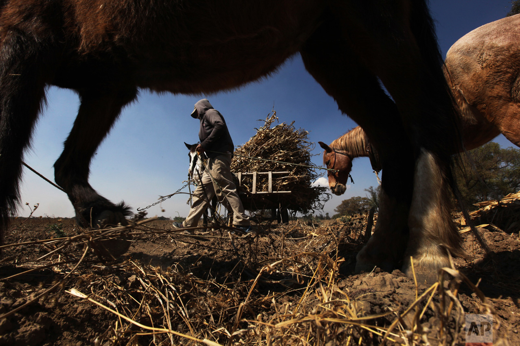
Using depth, how far is the gray hoodie near (213,130) from the man in hooded sweatshirt near (215,168)?
A. 0.48 metres
B. 0.22 metres
C. 2.26 metres
D. 1.04 metres

A

how far away is the man in hooded sweatshirt from the camera in this shot
A. 3.47 metres
B. 5.97 metres

A

Work out how far the gray hoodie is from the camera's viewpoint.
A. 0.32 metres
B. 1.56 metres
C. 3.43 metres
D. 0.71 metres

C

